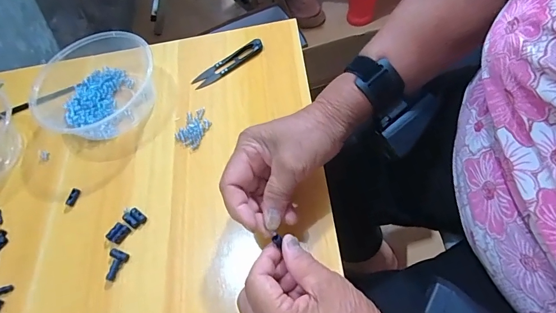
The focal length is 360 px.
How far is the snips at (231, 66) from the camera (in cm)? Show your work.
Edge pixels: (195, 85), (262, 42)
Physical span ≈ 10.3 cm
Apparent span = √((262 - 195)² + (85 - 42)²) = 80 px
Distance from the camera = focal length × physical span / apparent span = 360 × 10.3 / 80 = 46.4 cm
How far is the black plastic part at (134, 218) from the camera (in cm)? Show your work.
Edge pixels: (126, 210), (142, 225)
Physical span ≈ 2.3 cm
Apparent span = √((142 - 126)² + (225 - 210)²) = 22 px
Distance from the camera = focal length × physical span / apparent span = 360 × 2.3 / 22 = 37.6 cm
